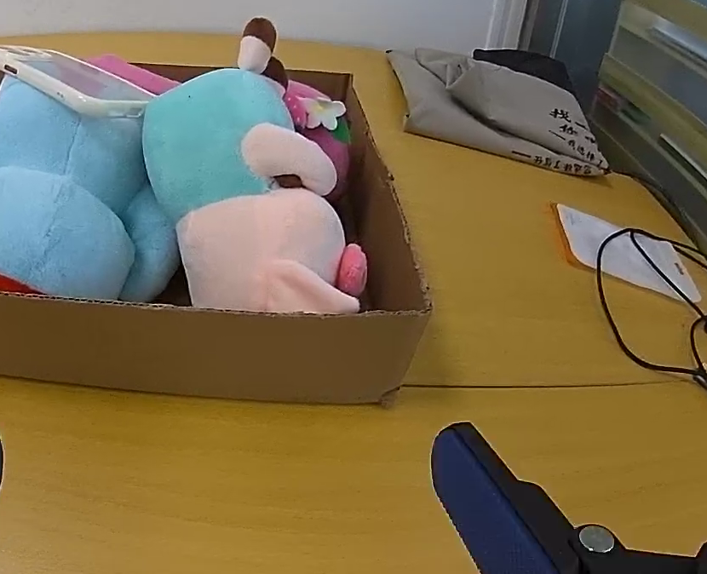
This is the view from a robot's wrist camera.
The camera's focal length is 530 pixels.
[INFO] the surface at (592,425) camera depth: 13.2 inches
[INFO] the surface at (644,156) distance to camera: 28.6 inches
[INFO] the surface at (37,388) camera range: 10.2 inches
